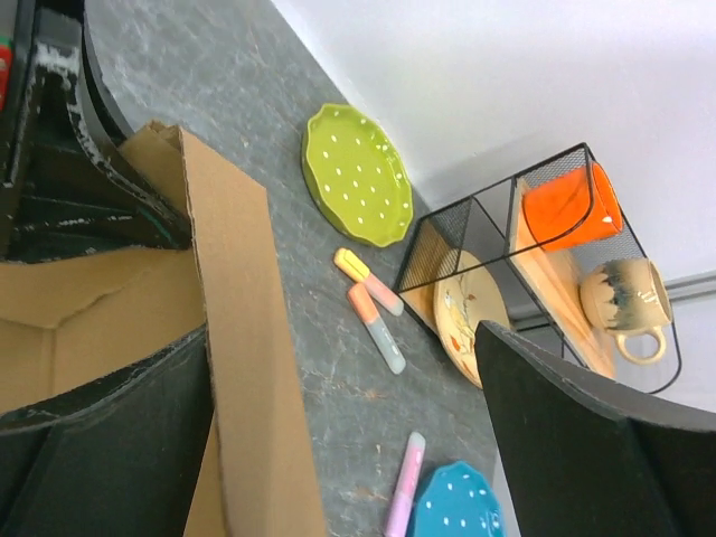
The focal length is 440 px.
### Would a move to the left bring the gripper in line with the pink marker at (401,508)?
no

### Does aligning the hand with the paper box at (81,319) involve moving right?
no

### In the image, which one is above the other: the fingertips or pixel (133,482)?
The fingertips.

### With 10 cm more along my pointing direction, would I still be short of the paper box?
no

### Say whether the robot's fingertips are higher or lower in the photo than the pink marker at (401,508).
Higher.

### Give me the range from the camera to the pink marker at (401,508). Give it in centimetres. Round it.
Around 45 cm.

